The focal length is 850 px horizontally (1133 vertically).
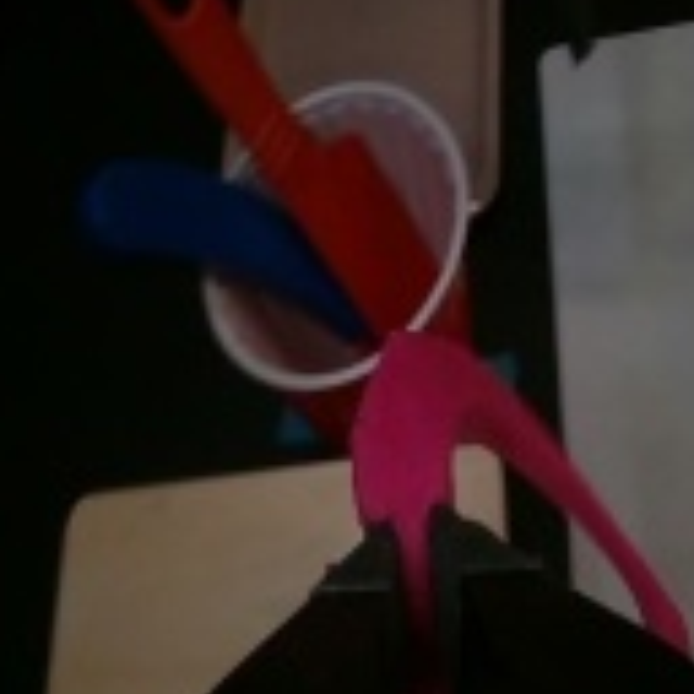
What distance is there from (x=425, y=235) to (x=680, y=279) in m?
0.117

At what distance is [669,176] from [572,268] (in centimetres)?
5.7

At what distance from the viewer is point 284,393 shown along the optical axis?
0.346 metres

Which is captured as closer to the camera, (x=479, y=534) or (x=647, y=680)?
(x=647, y=680)

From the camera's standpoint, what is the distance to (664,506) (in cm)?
33.5

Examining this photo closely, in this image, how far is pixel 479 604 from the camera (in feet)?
0.342

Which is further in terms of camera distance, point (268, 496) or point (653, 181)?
point (653, 181)

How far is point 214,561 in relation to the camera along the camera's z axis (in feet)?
1.019

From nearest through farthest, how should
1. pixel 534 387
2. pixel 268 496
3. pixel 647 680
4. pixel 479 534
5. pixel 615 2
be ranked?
pixel 647 680, pixel 479 534, pixel 268 496, pixel 534 387, pixel 615 2

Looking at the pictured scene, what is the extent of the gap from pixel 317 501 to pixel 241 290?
0.294ft

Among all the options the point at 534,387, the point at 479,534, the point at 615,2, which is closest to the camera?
the point at 479,534

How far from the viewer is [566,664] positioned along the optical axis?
88 mm

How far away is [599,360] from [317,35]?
217 mm

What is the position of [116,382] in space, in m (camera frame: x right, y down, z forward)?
(-0.117, 0.014, 0.440)

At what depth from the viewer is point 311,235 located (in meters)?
0.371

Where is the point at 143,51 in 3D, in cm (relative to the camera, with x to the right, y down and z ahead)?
(-12.1, -13.2, 52.2)

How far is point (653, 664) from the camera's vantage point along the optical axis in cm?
8.5

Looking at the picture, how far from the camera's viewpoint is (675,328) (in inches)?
14.25

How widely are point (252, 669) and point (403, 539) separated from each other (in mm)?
46

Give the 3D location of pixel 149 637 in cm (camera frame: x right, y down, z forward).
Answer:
(-7.1, 7.8, 30.5)

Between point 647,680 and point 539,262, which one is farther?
point 539,262

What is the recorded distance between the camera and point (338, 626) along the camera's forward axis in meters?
0.102

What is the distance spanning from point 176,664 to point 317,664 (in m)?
0.220
